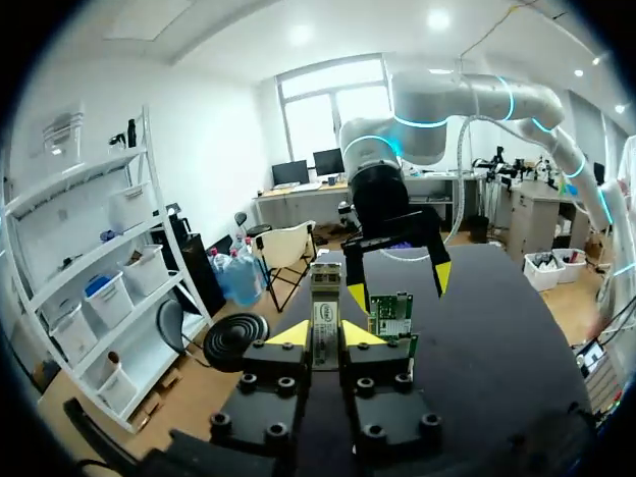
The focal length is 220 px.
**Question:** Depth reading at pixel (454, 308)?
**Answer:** Roughly 40 cm

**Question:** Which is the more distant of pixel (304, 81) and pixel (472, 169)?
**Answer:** Pixel (304, 81)

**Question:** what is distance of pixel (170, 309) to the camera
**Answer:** Roughly 67 cm

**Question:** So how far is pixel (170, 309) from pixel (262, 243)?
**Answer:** Roughly 85 cm

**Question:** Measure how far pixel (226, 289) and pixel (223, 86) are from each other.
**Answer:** Roughly 257 cm

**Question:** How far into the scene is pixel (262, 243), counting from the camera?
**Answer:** Roughly 146 cm

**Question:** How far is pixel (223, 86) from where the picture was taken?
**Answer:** Roughly 213 cm

